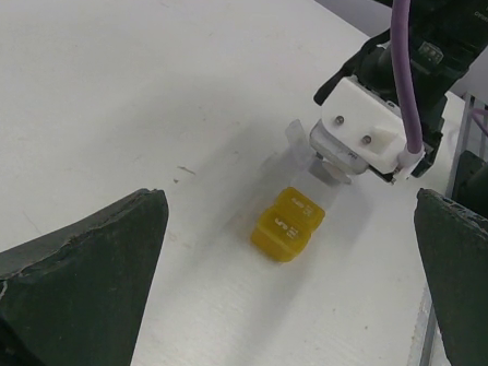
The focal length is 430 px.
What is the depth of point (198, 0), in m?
0.569
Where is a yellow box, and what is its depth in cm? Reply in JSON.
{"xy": [289, 223], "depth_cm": 33.7}
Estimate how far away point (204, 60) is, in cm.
48.2
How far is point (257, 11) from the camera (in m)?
0.619
